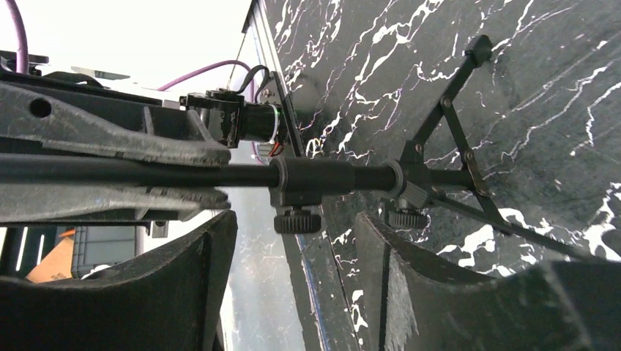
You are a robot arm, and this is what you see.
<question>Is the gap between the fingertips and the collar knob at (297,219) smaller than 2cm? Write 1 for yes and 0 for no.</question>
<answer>1</answer>
